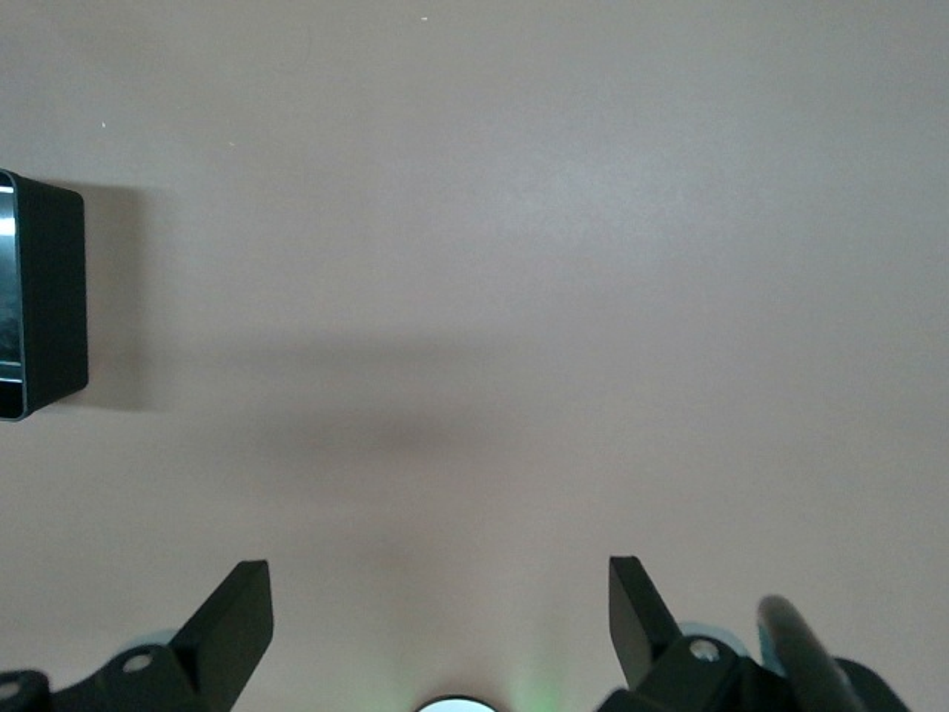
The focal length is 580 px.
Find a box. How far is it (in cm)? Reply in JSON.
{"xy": [45, 298], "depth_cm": 55.6}
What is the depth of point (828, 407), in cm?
63.7
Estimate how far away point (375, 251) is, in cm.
62.3
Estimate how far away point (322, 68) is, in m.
0.59
